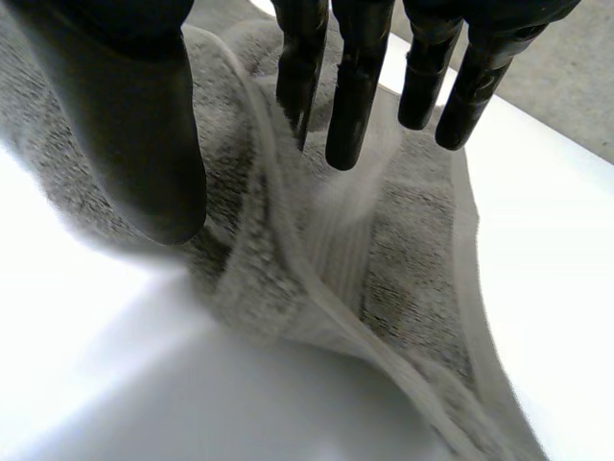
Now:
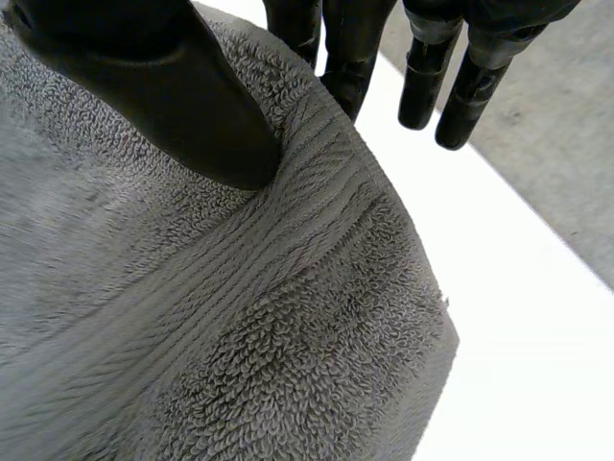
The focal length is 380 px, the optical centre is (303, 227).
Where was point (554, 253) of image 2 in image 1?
[592, 165]
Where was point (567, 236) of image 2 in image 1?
[599, 149]
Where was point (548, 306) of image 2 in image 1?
[605, 213]
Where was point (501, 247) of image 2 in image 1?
[543, 168]
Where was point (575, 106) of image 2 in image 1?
[579, 16]
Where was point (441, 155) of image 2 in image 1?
hidden
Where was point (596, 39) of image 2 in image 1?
out of view
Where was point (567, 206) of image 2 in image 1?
[591, 118]
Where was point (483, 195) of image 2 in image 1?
[508, 125]
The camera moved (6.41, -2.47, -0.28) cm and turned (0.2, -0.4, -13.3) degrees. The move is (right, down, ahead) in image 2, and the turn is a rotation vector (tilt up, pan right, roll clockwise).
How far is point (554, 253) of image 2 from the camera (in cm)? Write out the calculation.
Match in image 1: (592, 165)
Lens distortion: small
With the camera's turn undone = (592, 165) rotated by (-0.2, 0.4, 13.3) degrees = (603, 235)
Disparity in x = 603 - 554 = 49 px
Pixels from centre = 603 - 303 = 300 px
Depth = (focal length * move right - pixels from centre * move ahead) / disparity = (380 * 6.41 - 300 * (-0.28)) / 49 = (2435.8 - (-84)) / 49 = 2519.8 / 49 = 51.4 cm
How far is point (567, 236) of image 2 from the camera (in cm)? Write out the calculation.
Match in image 1: (599, 149)
Lens distortion: small
With the camera's turn undone = (599, 149) rotated by (-0.2, 0.4, 13.3) degrees = (613, 221)
Disparity in x = 613 - 567 = 46 px
Pixels from centre = 613 - 303 = 310 px
Depth = (focal length * move right - pixels from centre * move ahead) / disparity = (380 * 6.41 - 310 * (-0.28)) / 46 = (2435.8 - (-86.8)) / 46 = 2522.6 / 46 = 54.8 cm
